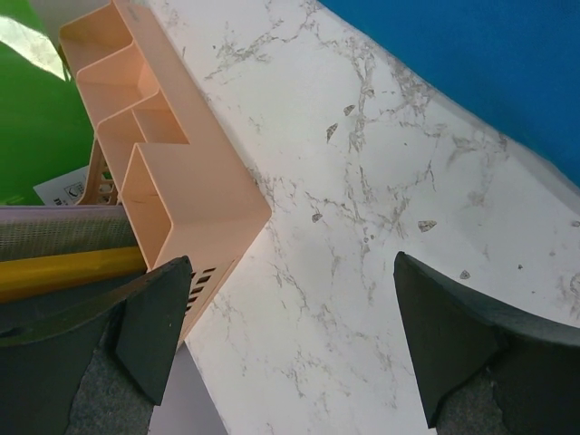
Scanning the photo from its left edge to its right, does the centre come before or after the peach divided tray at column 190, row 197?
after
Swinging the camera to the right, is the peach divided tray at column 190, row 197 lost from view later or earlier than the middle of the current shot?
earlier
